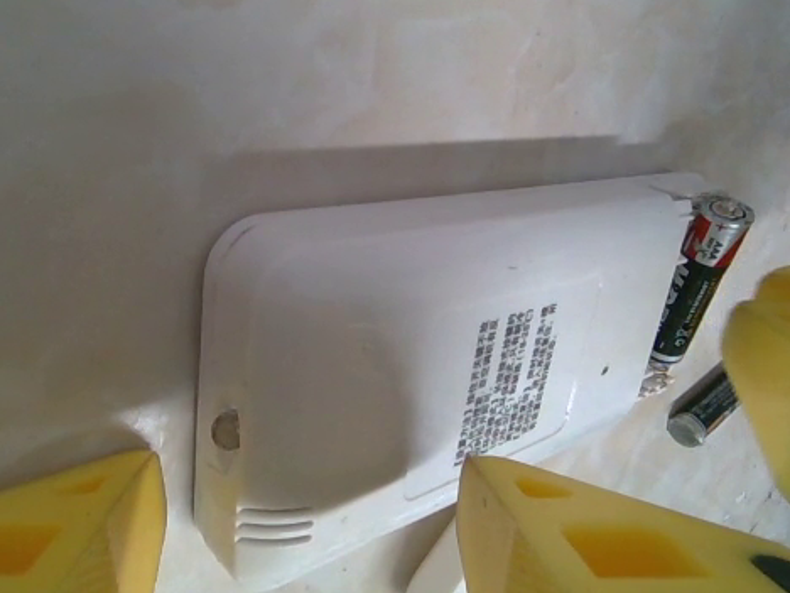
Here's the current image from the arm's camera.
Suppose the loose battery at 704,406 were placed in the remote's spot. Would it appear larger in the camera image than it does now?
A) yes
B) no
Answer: A
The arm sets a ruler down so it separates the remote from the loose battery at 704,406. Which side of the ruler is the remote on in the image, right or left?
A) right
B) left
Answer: B
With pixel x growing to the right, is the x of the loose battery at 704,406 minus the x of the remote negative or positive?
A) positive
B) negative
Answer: A
